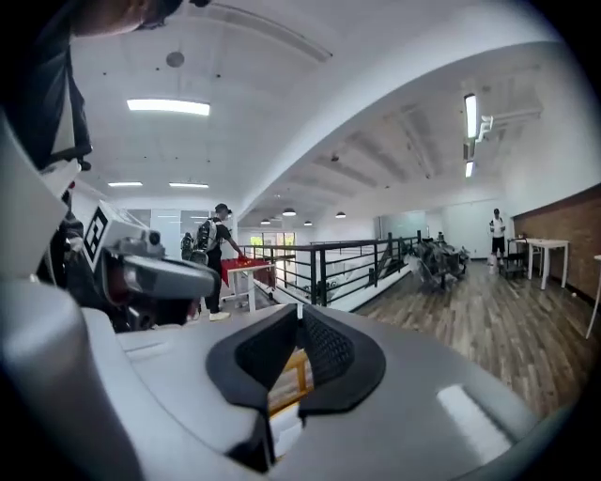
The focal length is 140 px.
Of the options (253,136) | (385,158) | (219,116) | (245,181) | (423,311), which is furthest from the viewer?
(245,181)

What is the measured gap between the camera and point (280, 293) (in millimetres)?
2489

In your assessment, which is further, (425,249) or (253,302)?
(425,249)

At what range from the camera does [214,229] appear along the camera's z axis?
1.796m

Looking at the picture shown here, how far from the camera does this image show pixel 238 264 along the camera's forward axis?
184.6 centimetres

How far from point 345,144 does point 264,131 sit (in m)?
1.978

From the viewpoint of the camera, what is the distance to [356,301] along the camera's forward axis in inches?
79.93

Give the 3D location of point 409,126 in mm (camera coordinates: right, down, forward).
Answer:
(2355, -2366, 2169)

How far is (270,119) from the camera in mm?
2518

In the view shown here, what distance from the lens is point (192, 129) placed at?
233.7 cm

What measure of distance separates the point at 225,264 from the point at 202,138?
334.3 centimetres

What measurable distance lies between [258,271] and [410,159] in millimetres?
5240

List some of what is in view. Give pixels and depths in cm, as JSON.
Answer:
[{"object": "person", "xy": [217, 253], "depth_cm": 188.3}]

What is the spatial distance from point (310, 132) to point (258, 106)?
1.628 meters

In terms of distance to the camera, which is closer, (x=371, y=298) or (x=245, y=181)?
(x=371, y=298)

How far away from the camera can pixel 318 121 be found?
4.689ft

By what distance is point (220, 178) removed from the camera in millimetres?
4845

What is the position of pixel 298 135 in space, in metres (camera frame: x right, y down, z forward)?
(-0.050, -1.444, 1.817)
